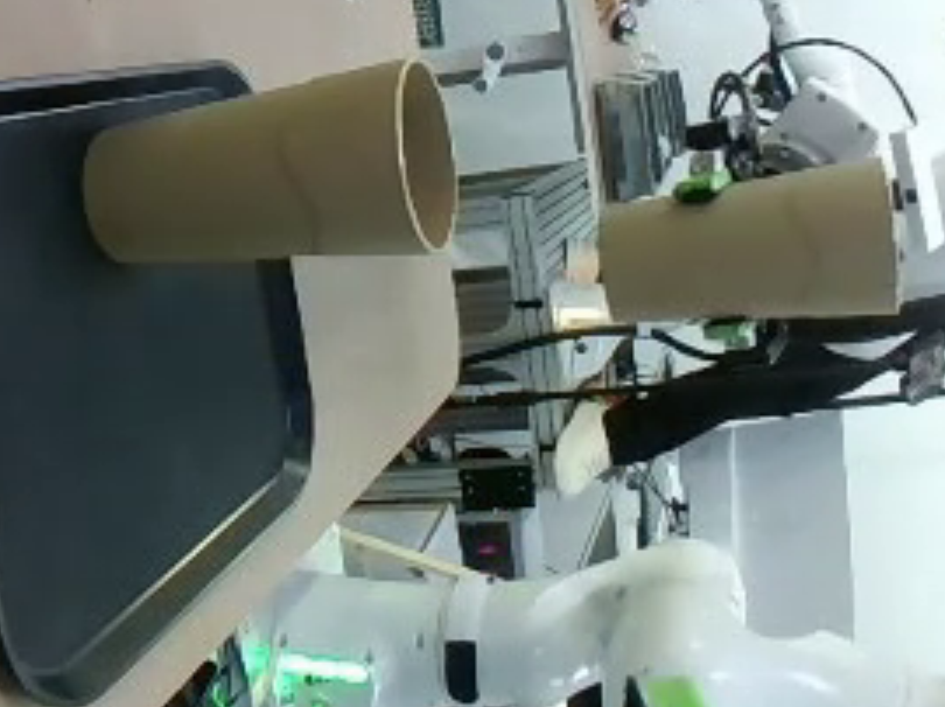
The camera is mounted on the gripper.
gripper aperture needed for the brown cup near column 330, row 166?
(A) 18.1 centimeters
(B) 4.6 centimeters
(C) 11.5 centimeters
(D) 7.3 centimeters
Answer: D
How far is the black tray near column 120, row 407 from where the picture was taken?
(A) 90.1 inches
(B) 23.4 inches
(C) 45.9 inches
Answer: B
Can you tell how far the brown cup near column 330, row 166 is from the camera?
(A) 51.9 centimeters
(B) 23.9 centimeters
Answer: A
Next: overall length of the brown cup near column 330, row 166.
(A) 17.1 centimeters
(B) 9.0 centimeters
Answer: A
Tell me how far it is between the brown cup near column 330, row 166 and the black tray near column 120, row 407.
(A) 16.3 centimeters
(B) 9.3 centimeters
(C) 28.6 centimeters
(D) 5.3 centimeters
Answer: A
